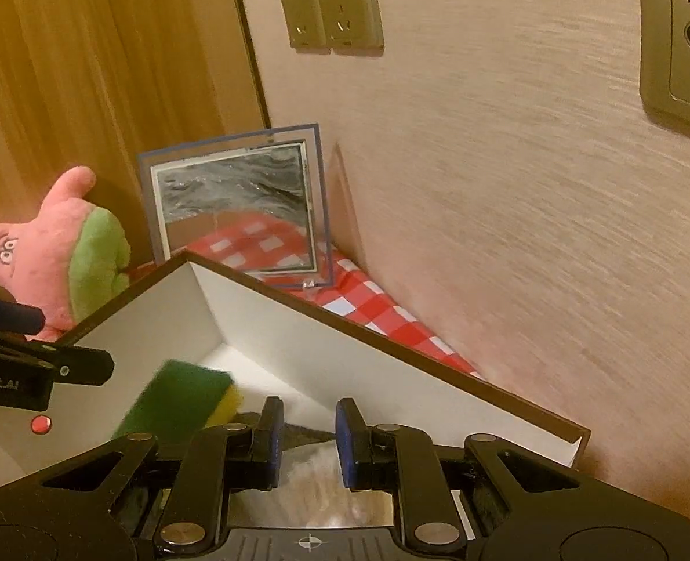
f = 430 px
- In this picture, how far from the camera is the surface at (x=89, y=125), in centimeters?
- Somewhere near 46.5 centimeters.
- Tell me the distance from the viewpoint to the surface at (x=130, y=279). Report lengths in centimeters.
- Roughly 54.7 centimeters.
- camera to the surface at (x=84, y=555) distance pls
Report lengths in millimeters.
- I'd say 42 millimeters.
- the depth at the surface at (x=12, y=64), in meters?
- 0.368 meters from the camera.
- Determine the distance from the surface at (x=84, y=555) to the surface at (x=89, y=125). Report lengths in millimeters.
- Roughly 566 millimeters.
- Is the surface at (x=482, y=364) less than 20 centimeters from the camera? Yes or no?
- No.
